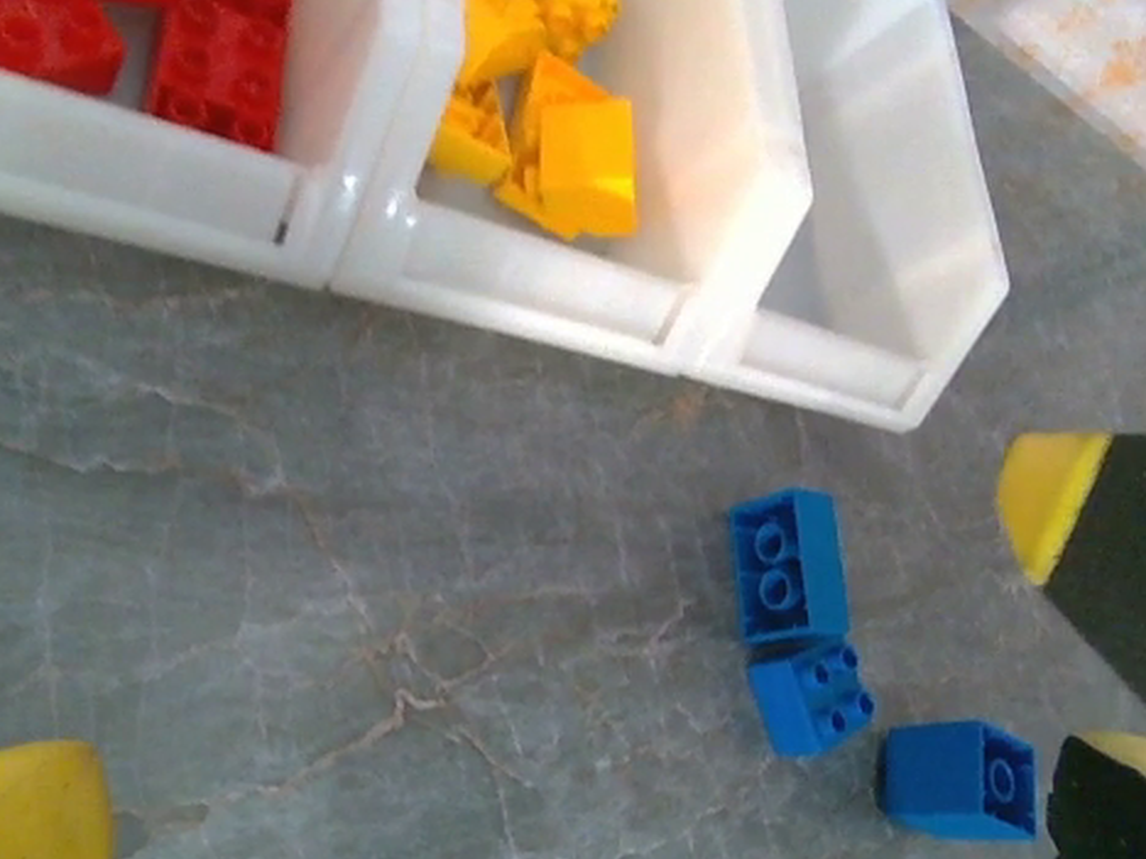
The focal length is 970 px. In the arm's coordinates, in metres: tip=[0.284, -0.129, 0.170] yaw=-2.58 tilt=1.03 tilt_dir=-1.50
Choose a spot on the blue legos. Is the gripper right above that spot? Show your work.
Blue legos: pixel (787, 566)
Where the gripper would land: (142, 816)
Gap right in the picture ≈ 0.188 m
Gap up in the picture ≈ 0.081 m
Picture right, in the arm's axes = (cos(yaw), sin(yaw)) = (cos(-2.58), sin(-2.58)) = (-0.846, -0.533)
Picture up, in the arm's axes = (-sin(yaw), cos(yaw)) = (0.533, -0.846)
Move = gap right × picture right + gap up × picture up = 0.188 × (-0.846, -0.533) + 0.081 × (0.533, -0.846) = (-0.116, -0.169) m
Goal = tip + move = (0.284, -0.129) + (-0.116, -0.169) = (0.168, -0.298) m
Distance to move = √((-0.116)² + (-0.169)²) = 0.205 m
Lined up (within 0.02 m)? 0.205 ≥ 0.02, so no
